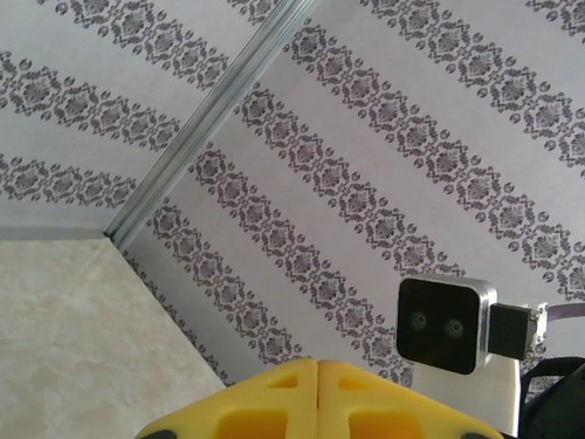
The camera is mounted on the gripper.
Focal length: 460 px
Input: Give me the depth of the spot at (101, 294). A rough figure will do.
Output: 69 centimeters from the camera.
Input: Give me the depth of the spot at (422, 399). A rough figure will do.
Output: 7 centimeters from the camera.
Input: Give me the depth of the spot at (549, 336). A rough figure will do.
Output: 61 centimeters from the camera.
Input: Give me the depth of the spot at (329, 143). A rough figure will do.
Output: 74 centimeters from the camera.
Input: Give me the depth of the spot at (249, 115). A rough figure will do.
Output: 80 centimeters from the camera.
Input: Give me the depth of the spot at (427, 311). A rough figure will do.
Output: 21 centimeters from the camera.
